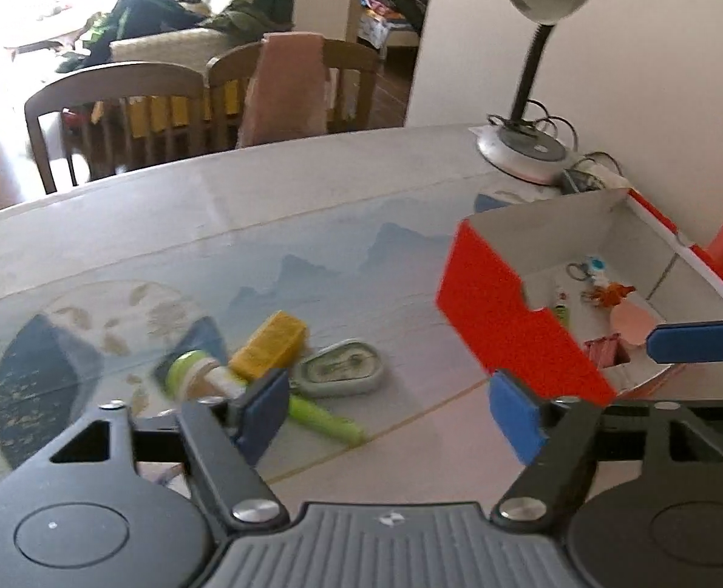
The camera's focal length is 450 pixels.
farther from camera: the blurry green-capped bottle @ (193, 376) than pixel (478, 102)? True or false?
false
How much distance separates the camera from the grey-green tin @ (342, 369)?
about 37.8 cm
At what distance from the camera does the red box @ (508, 331) appear?
about 36.2 cm
Work out how far the blurry green-capped bottle @ (193, 376) is from the red box @ (508, 331).
about 25.1 cm
the camera and the yellow block @ (269, 343) less than 72 cm apart? True or false?
true
Tell me the distance from the viewpoint to the green marker @ (329, 420).
about 34.0 cm
In this picture, how far from the camera is pixel (381, 307)?
about 45.0 cm
